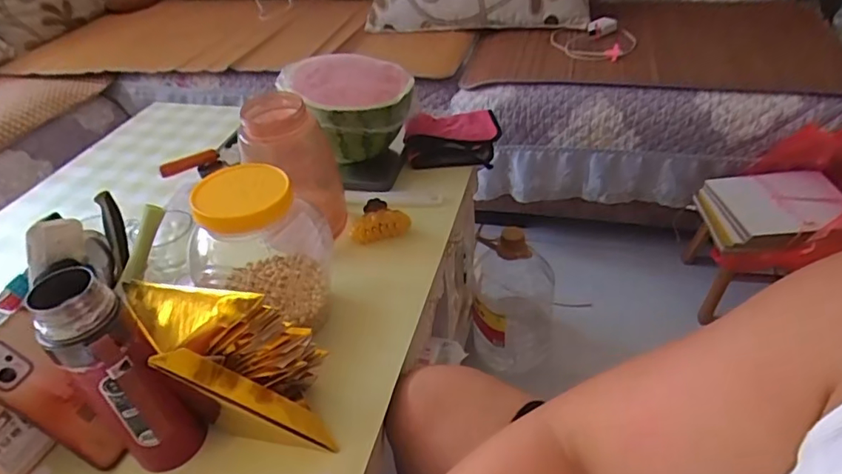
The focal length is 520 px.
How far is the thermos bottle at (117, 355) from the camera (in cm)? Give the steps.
Edge pixels: (42, 278), (191, 459)
Real span: about 20.2 cm
Apparent span = sqrt((191 - 42)^2 + (459 - 278)^2) = 234 px
Depth = focal length * real span / apparent span = 520 * 20.2 / 234 = 44.9 cm
